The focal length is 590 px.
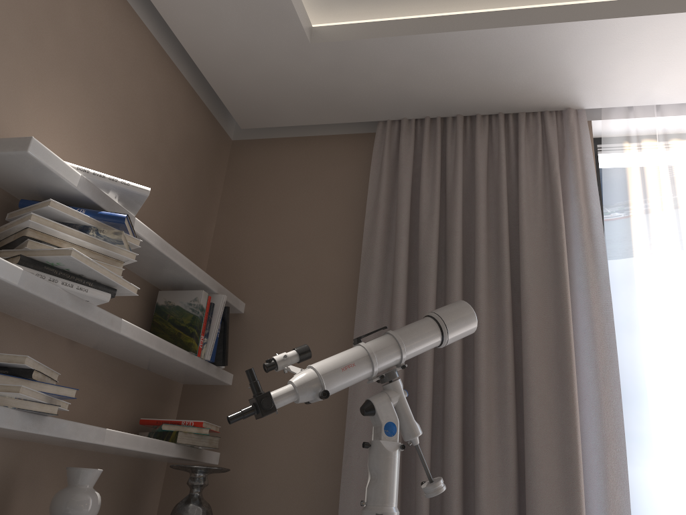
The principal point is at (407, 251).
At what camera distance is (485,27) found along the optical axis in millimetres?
2315

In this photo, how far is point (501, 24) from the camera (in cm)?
231

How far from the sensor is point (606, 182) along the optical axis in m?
2.59

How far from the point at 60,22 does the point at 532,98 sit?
6.11 ft

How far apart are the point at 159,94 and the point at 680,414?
2.41 meters

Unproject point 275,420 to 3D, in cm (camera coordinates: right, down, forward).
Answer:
(-55, 71, 247)

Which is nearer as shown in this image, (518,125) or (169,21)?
(169,21)

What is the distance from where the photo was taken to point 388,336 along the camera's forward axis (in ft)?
5.73

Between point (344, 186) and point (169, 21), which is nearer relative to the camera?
point (169, 21)

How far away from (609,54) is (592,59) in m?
0.07

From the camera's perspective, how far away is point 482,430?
2.12 meters

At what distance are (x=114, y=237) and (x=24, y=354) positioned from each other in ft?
1.56

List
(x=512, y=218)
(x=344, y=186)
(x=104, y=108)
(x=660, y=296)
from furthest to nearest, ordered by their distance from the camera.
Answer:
1. (x=344, y=186)
2. (x=512, y=218)
3. (x=660, y=296)
4. (x=104, y=108)

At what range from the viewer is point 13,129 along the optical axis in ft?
5.70

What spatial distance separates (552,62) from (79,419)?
7.32 feet

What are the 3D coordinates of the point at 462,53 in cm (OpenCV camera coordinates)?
(23, -82, 244)

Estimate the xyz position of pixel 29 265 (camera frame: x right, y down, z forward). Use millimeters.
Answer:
(-995, 37, 1548)

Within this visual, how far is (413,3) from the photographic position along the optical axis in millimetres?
2445

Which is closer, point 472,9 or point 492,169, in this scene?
point 472,9

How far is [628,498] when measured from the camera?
2018mm

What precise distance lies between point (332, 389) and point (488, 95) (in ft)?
5.35

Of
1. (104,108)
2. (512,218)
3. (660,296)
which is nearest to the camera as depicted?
(104,108)

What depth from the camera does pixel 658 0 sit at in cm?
223
